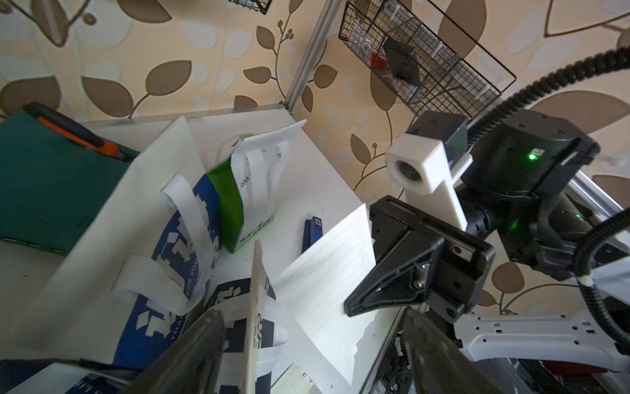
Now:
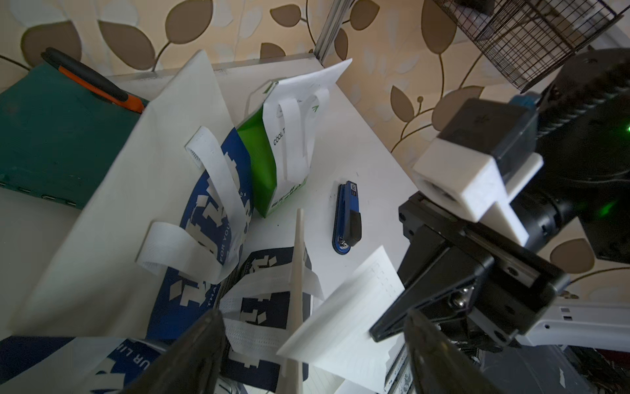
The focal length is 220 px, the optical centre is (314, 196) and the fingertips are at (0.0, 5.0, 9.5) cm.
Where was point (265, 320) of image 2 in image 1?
[227, 347]
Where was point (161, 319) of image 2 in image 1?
[127, 347]
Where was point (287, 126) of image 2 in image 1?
[252, 171]
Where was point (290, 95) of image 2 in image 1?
[254, 147]
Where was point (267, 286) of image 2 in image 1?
[231, 314]
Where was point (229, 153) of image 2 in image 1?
[200, 195]
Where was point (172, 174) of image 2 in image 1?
[148, 215]
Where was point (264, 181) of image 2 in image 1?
[232, 219]
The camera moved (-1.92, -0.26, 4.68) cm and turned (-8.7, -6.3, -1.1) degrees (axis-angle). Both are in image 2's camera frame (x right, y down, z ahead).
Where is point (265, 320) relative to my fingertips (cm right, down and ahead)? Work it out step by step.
Match in image 1: (227, 347)
Lens distortion: small, but non-square pixels can throw off triangulation
Estimated depth: about 22.2 cm
Right of the camera: about -5.0 cm
Down from the camera: about 11.7 cm
From the fingertips = (right, down, depth) - fingertips = (-5.0, 11.7, 22.2) - (0.0, 5.0, 9.5) = (-5.0, 6.7, 12.7) cm
Between the fingers? no
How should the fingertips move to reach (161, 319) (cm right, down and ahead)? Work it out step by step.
Match in image 1: (127, 347)
Lens distortion: small
With the camera's turn undone = (127, 347) rotated by (8.7, 6.3, 1.1) degrees = (176, 290)
Disparity in y = 290 - 319 = -29 px
Pixels from centre = 290 - 196 = 94 px
Depth = (focal length * move down - pixels from centre * move ahead) / disparity = (220 * (-0.26) - 94 * 4.68) / (-29) = (-57.2 - 439.92) / (-29) = -497.12 / (-29) = 17.1 cm
Right of the camera: about -11.9 cm
Down from the camera: about 8.9 cm
From the fingertips = (right, down, depth) - fingertips = (-11.9, 8.9, 17.1) - (0.0, 5.0, 9.5) = (-11.9, 3.9, 7.6) cm
Between the fingers? no
